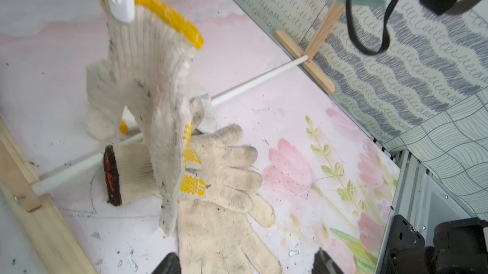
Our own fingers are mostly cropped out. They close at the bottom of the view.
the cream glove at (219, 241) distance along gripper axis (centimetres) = 14.2
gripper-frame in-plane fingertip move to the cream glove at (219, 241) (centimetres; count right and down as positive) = [-3.6, 15.6]
